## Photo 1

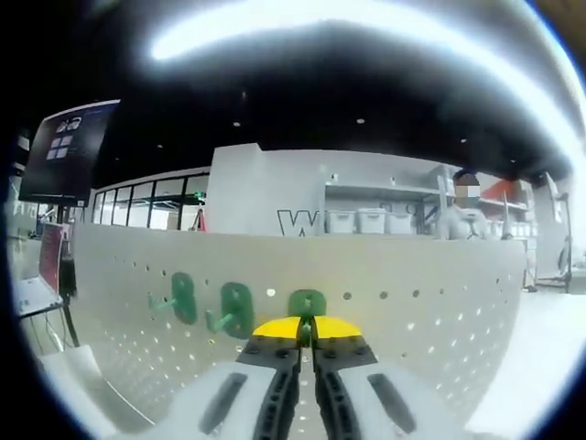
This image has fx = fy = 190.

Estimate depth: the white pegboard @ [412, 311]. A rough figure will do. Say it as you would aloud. twelve centimetres
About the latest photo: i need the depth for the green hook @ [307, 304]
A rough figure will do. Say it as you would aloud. twelve centimetres
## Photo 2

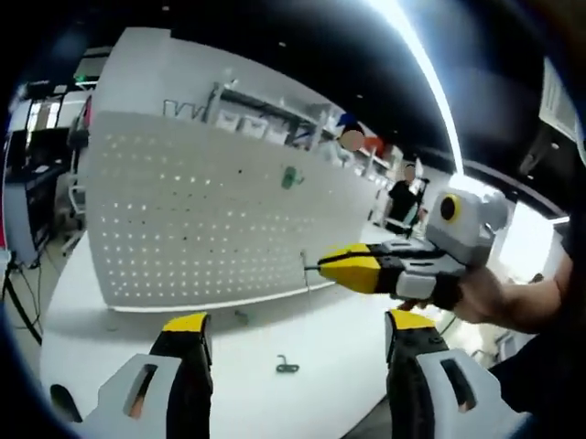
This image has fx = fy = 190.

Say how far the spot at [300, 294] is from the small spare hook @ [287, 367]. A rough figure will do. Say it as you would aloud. twenty-seven centimetres
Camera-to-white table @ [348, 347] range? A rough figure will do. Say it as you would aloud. thirty-eight centimetres
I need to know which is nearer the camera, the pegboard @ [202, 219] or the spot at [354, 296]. the pegboard @ [202, 219]
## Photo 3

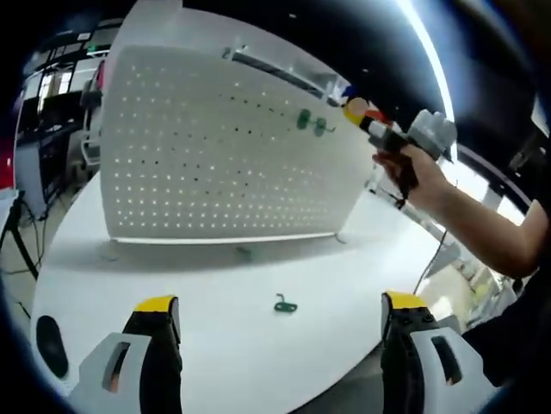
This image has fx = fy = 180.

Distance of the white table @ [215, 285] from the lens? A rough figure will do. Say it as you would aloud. thirty-one centimetres
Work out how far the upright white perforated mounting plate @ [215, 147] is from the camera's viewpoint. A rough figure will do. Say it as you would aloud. twenty-nine centimetres
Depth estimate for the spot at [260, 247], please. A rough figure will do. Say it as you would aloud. forty-five centimetres
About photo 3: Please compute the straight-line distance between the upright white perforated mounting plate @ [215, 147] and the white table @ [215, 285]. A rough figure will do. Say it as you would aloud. twenty-five centimetres
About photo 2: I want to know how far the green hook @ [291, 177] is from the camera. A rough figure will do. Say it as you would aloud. thirty-eight centimetres
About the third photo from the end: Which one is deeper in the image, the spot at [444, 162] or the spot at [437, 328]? the spot at [444, 162]
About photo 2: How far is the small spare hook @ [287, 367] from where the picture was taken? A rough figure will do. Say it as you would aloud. twenty-nine centimetres
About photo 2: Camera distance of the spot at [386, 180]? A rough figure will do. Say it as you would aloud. four hundred twenty-five centimetres
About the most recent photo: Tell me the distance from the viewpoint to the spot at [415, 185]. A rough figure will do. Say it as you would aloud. twenty-two centimetres
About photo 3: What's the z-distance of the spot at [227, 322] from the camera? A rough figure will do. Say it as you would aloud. twenty-five centimetres
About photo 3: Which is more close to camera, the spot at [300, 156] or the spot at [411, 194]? the spot at [411, 194]
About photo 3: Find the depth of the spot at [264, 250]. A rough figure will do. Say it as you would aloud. forty-five centimetres
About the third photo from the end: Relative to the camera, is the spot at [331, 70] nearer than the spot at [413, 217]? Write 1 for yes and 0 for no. 1
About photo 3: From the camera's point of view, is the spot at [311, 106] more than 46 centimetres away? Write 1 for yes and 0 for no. 0
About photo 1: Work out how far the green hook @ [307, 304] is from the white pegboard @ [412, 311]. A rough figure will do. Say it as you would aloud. eight centimetres
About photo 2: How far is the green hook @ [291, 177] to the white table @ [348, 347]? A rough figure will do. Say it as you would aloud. forty-one centimetres
